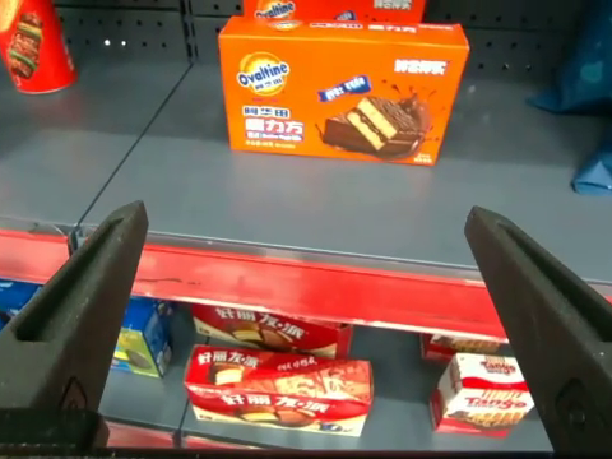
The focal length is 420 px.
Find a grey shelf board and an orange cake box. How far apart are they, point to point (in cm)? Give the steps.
Grey shelf board: at (374, 214), depth ≈ 32.3 cm
Orange cake box: at (260, 388), depth ≈ 50.2 cm
Gap across the image ≈ 22.4 cm
Depth gap = 50.2 - 32.3 = 17.9 cm
Distance = √(gap across the image² + depth gap²) = √(22.4² + 17.9²) = 28.7 cm
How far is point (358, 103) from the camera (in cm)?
34.3
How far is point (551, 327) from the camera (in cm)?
8.5
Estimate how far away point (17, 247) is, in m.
0.311
